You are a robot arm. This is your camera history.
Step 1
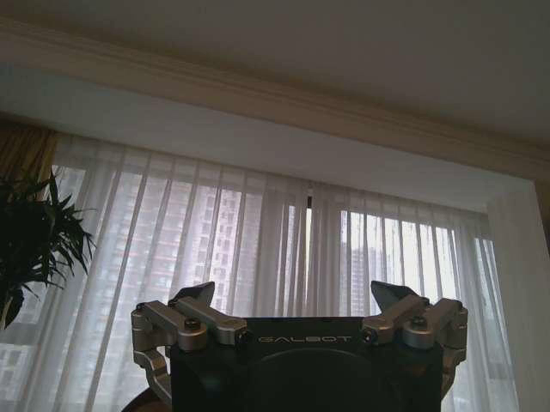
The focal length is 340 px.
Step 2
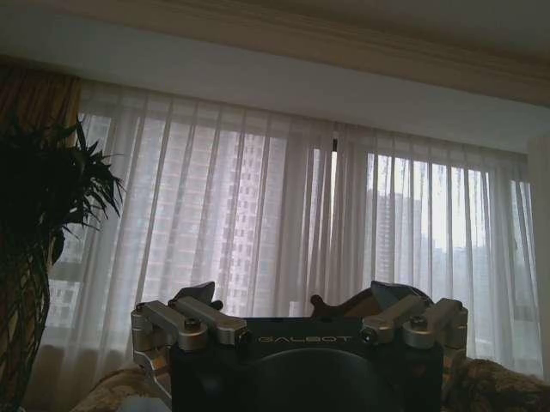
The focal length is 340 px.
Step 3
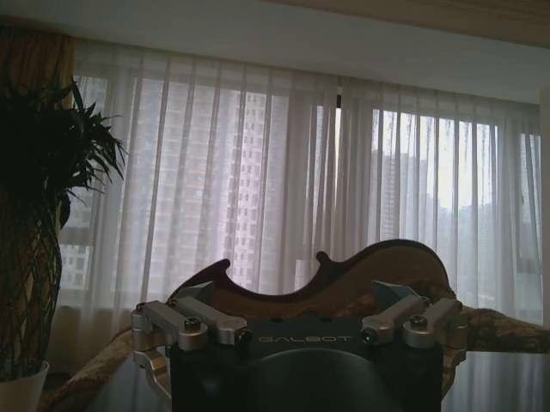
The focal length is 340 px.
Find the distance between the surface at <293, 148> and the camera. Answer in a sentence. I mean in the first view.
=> The range from the camera to the surface at <293, 148> is 2.29m.
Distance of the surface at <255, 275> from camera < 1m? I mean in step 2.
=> no
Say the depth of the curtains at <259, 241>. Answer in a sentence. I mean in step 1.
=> The estimated depth of the curtains at <259, 241> from the camera is 2.67m.
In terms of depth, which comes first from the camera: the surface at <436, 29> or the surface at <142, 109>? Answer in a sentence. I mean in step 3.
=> Checking the surface at <436, 29> against the surface at <142, 109>, the one with less depth is the surface at <436, 29>.
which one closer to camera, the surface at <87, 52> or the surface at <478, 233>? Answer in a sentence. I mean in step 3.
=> Of the surface at <87, 52> and the surface at <478, 233>, the one in front from the camera's view is the surface at <87, 52>.
